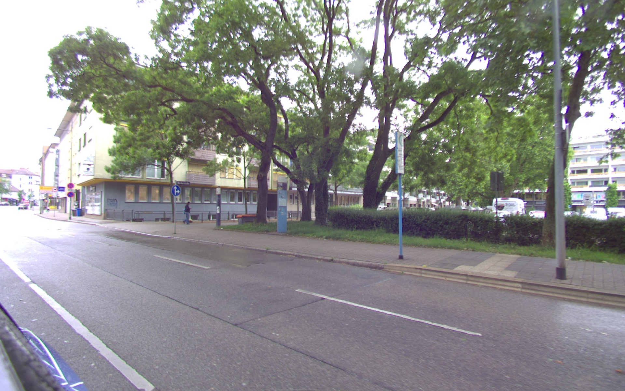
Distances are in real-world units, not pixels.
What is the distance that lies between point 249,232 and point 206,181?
76.3ft

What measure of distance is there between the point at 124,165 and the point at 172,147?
162 inches

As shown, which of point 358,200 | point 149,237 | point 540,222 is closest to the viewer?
point 540,222

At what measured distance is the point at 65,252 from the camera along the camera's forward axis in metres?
10.2

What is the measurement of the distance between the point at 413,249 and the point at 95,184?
3537 cm

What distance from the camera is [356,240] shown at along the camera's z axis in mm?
12886

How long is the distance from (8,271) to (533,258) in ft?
41.6

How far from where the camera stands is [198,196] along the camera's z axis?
39.7 metres

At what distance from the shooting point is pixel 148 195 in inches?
1374

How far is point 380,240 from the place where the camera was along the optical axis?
12.3 metres

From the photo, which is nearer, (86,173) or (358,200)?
(86,173)

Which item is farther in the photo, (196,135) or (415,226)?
(196,135)

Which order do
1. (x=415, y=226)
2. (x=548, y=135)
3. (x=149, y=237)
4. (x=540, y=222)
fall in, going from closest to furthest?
(x=540, y=222), (x=415, y=226), (x=149, y=237), (x=548, y=135)

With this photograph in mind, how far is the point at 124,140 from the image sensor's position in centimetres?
2191

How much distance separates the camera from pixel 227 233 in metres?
17.6

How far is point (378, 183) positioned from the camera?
69.1 ft

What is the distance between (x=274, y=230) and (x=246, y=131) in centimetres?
963

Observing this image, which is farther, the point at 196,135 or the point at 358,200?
the point at 358,200

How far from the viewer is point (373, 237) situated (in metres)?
13.1

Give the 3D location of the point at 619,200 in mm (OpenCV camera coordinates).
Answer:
(64874, 1158, 67484)

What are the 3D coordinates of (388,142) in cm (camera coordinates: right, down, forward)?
(495, -309, 1990)

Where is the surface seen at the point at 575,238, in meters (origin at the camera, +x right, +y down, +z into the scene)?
(9.11, 1.45, 11.04)

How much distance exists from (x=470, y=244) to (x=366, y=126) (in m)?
12.3
